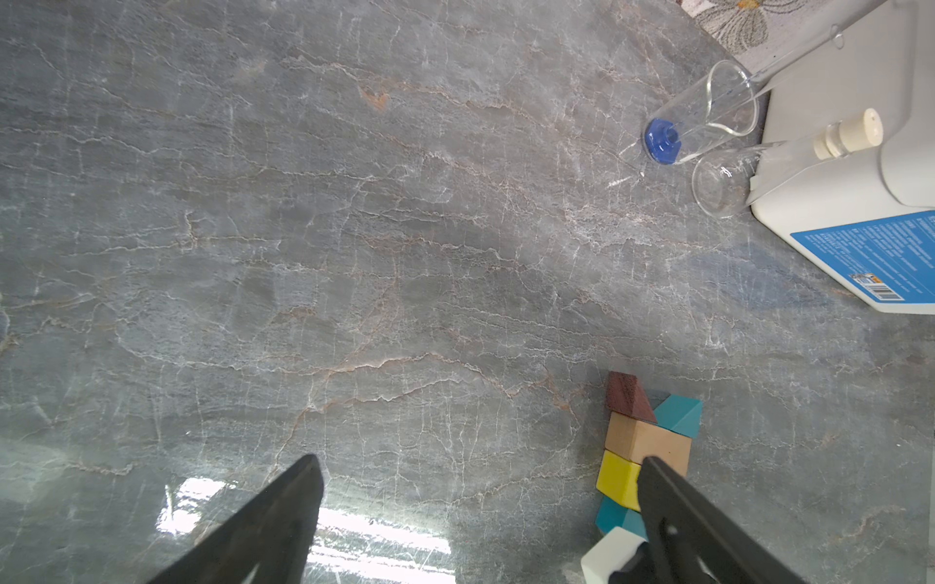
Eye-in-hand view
Query: how far left or right do the fingers have to go to be in line with the maroon triangle
Answer in cm.
Result: right: 11.9 centimeters
